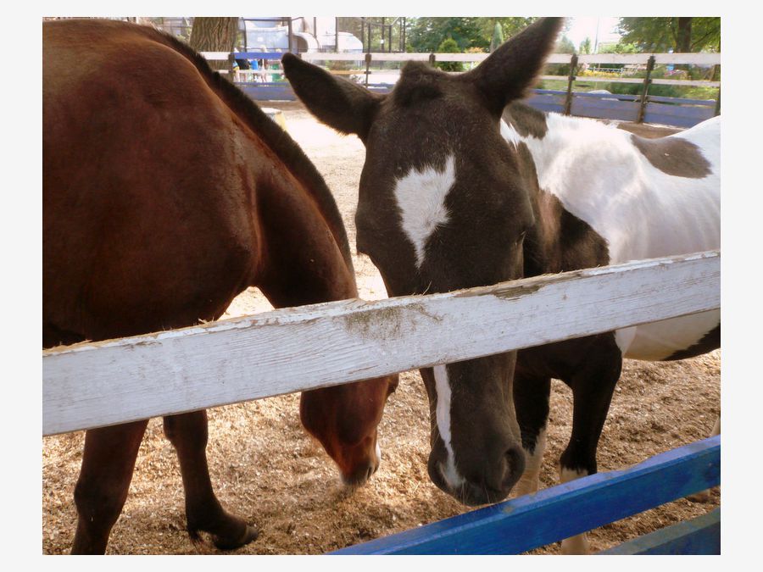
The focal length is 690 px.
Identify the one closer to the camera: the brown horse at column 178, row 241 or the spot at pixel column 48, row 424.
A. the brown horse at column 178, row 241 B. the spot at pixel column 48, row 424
B. the spot at pixel column 48, row 424
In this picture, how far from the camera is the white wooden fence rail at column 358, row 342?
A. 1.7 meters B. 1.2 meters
B. 1.2 meters
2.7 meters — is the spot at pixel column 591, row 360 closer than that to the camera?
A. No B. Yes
B. Yes
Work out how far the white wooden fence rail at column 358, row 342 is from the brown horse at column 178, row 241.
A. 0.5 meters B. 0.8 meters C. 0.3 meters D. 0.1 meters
B. 0.8 meters
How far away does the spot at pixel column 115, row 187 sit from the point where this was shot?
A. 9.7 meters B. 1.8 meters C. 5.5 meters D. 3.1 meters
B. 1.8 meters
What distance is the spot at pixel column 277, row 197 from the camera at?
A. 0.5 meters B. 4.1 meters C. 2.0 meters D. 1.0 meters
C. 2.0 meters
